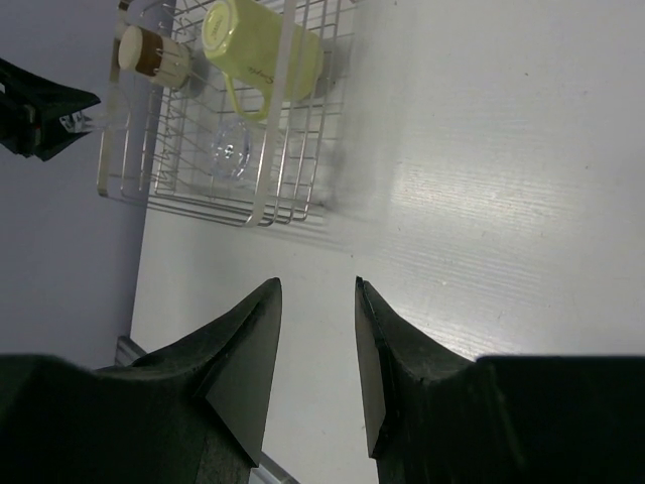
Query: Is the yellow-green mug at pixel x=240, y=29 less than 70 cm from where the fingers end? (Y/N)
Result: Y
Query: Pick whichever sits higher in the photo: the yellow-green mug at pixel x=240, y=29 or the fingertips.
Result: the yellow-green mug at pixel x=240, y=29
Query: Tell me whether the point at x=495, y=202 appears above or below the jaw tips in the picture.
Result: above
